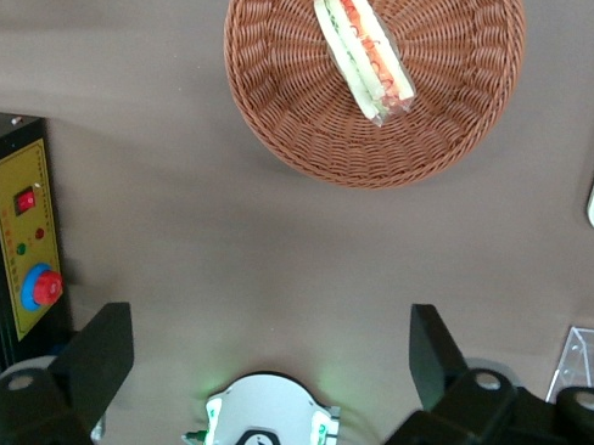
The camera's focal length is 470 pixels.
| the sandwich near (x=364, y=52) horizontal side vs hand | right |
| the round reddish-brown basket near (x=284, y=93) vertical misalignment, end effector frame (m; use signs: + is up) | 0.065 |
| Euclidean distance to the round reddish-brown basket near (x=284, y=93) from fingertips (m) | 0.389 |
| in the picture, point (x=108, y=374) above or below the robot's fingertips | below |
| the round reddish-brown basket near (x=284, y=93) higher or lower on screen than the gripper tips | higher |
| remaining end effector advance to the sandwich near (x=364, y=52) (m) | 0.282 |
